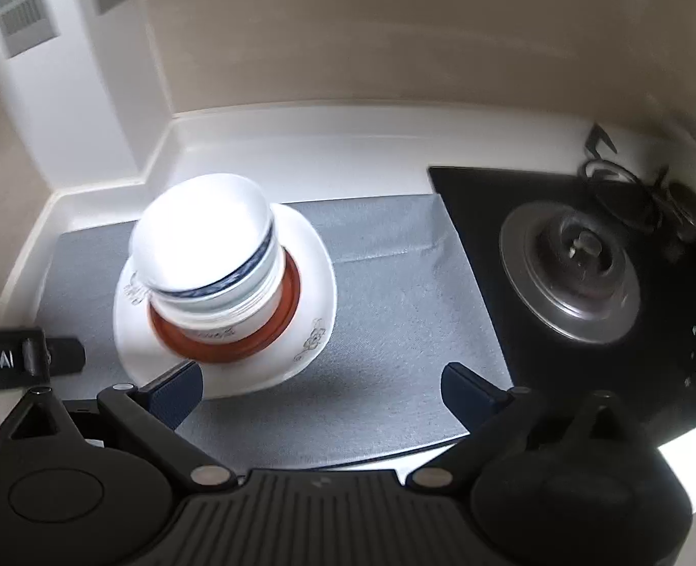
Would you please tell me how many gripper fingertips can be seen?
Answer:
Two
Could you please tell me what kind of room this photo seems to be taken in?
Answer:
A kitchen
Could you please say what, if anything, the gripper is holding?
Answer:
Nothing
Which one is less deep in the scene, point (424, 324) or point (71, 491)?
Answer:
point (71, 491)
Work out how far point (93, 138) is from the camera's viewpoint. Spell it out.
Answer:
fourteen inches
Give me the depth of the spot at (572, 272). Spell it out.
Answer:
fourteen inches
